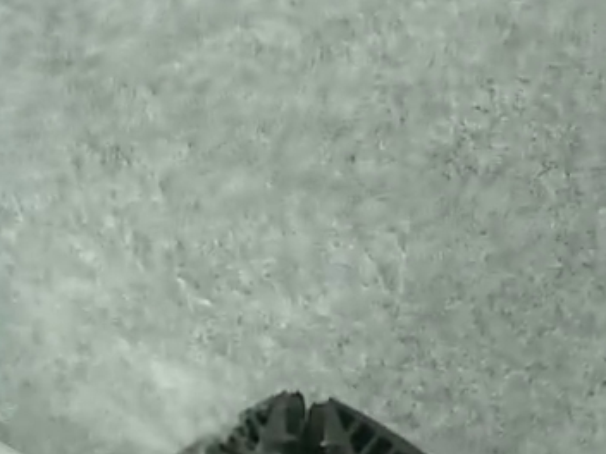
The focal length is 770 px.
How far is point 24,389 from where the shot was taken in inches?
12.04

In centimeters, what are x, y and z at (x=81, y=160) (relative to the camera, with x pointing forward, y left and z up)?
(32.6, 8.8, 2.6)

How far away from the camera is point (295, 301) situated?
1.031 feet

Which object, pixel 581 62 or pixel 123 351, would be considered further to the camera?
pixel 581 62

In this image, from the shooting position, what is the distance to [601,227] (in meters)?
0.323

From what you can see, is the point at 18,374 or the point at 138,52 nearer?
the point at 18,374

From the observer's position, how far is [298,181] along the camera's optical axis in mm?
325

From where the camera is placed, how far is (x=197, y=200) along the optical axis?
323mm

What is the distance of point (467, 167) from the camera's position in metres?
0.328

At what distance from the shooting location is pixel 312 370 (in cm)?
30.8

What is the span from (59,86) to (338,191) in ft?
0.395

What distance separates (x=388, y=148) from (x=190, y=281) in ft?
0.324

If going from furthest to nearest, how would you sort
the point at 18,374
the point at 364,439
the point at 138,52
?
the point at 138,52 → the point at 18,374 → the point at 364,439

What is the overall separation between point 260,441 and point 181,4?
26.1 cm

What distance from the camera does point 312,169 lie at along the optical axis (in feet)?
1.072

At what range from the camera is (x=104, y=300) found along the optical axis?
31.3cm

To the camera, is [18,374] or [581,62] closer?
[18,374]

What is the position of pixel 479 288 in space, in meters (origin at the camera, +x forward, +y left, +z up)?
(0.317, -0.073, -0.025)

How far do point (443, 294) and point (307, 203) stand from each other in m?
0.068

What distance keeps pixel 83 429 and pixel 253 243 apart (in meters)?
0.097

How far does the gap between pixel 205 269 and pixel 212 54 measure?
0.091 metres

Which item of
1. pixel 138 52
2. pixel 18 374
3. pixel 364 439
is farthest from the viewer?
pixel 138 52

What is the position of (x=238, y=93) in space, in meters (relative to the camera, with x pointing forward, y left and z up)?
(0.333, 0.026, 0.055)
